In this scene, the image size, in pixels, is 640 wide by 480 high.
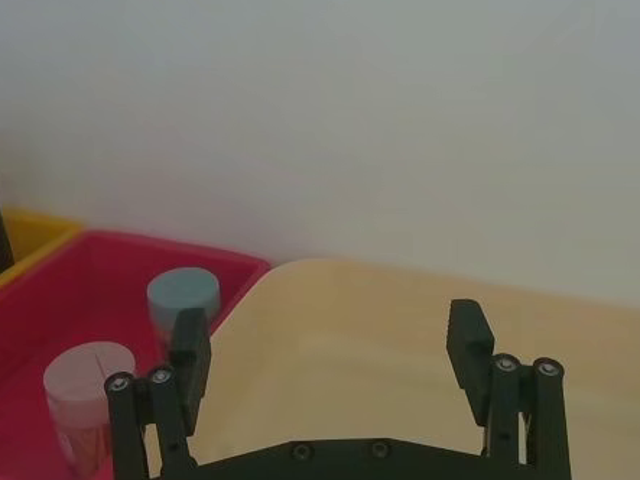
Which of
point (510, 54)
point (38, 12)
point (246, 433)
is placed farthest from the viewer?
point (38, 12)

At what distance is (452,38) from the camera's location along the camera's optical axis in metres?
0.344

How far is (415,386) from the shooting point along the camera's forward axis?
0.427 metres

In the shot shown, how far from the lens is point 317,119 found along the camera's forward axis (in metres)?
0.402

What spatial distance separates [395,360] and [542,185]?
173 millimetres

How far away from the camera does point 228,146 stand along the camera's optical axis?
436 millimetres

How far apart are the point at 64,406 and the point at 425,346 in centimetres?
25.9

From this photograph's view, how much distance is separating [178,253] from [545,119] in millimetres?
291

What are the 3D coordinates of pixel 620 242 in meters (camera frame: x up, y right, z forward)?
(-0.001, 0.195, 0.372)

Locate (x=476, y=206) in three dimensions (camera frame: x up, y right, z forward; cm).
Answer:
(2.4, 10.8, 39.5)

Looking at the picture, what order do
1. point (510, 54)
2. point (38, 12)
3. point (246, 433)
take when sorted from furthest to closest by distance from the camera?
point (38, 12) > point (246, 433) > point (510, 54)

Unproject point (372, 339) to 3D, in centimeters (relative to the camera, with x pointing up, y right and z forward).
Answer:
(-7.8, 4.1, 45.3)

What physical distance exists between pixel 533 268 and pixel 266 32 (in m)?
0.247

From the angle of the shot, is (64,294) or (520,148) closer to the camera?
(520,148)

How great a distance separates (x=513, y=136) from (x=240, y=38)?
196 millimetres

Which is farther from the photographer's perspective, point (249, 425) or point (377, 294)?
point (377, 294)

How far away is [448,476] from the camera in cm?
11.1

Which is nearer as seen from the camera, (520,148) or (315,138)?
(520,148)

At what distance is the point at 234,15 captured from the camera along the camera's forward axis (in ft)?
1.257

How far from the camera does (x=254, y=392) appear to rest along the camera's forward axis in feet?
1.346

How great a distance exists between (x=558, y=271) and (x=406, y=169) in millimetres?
125

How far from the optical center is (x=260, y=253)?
47.0 centimetres

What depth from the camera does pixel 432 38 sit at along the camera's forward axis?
1.142ft
